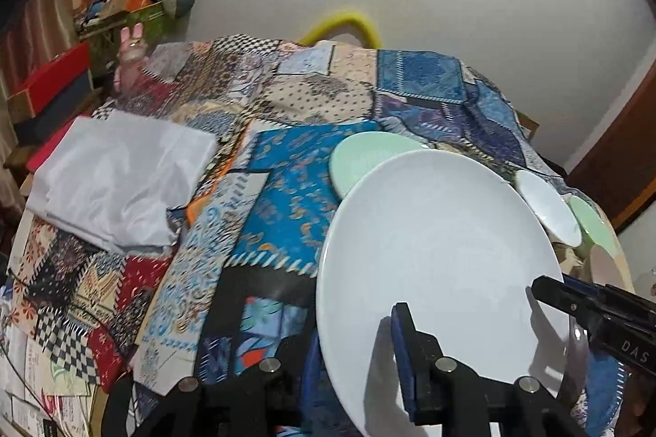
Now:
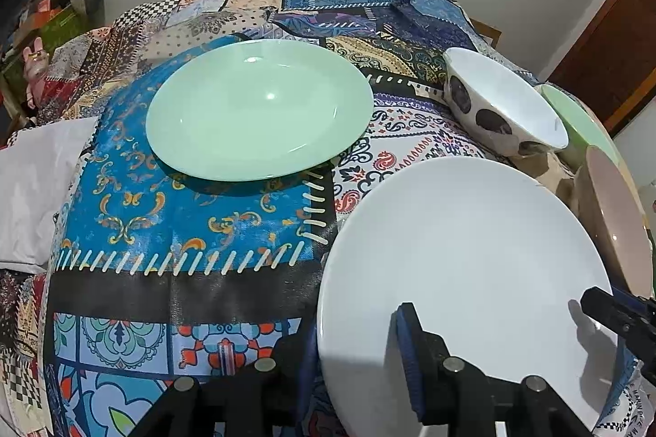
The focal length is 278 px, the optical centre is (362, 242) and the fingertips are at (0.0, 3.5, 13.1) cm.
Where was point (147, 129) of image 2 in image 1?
[335, 185]
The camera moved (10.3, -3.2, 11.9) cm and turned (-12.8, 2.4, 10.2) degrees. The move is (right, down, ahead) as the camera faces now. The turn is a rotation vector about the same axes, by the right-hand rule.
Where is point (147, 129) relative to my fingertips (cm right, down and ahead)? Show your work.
Same point in image 1: (335, 185)
Lens distortion: too large to triangulate
Estimated depth ≈ 14.4 cm
Right of the camera ≈ -15.6 cm
Down from the camera ≈ -8.3 cm
From the fingertips = (right, down, depth) − fingertips = (-15.6, -8.3, 14.4) − (0.0, 3.5, 13.1) = (-15.6, -11.8, 1.3) cm
Is that point where the fingertips would close? no
